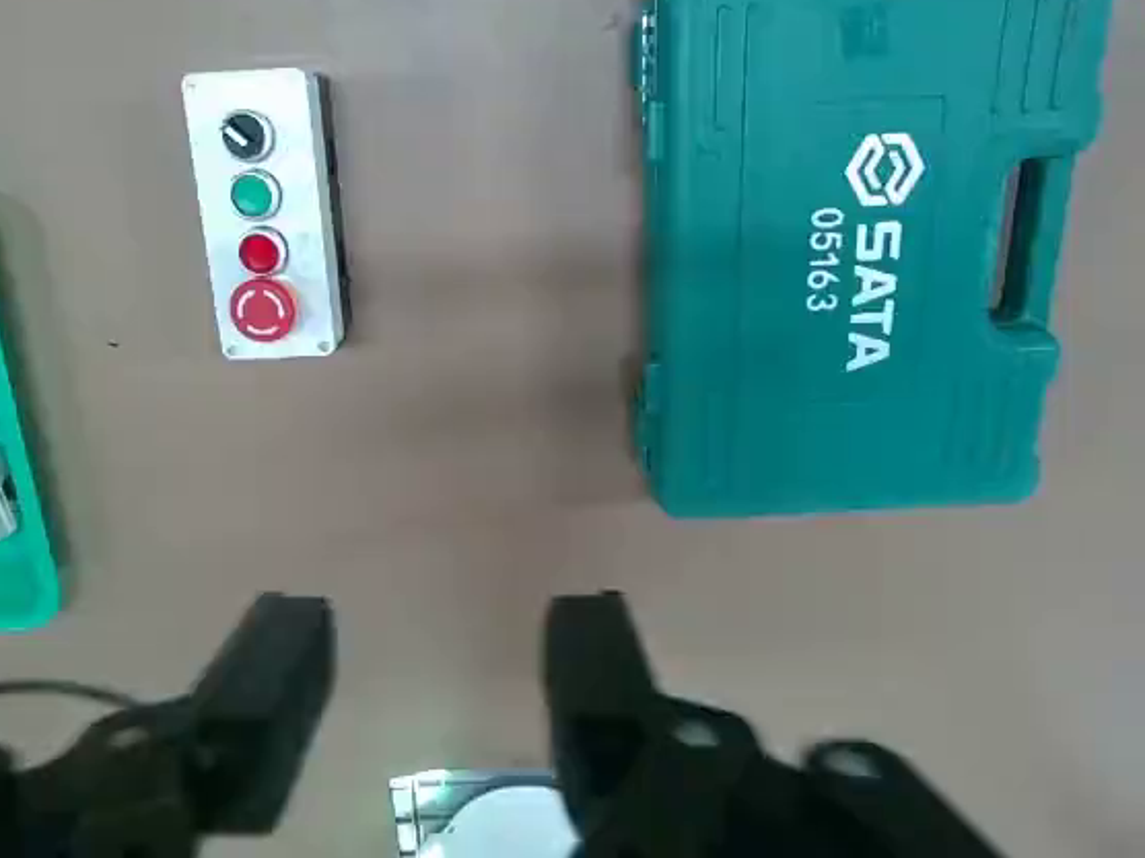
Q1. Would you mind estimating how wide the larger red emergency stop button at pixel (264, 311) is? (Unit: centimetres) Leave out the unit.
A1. 3.9

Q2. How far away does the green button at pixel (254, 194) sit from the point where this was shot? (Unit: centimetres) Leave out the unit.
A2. 45.8

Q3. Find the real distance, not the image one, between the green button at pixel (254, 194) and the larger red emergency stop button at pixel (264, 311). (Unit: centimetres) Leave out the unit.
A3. 6.8

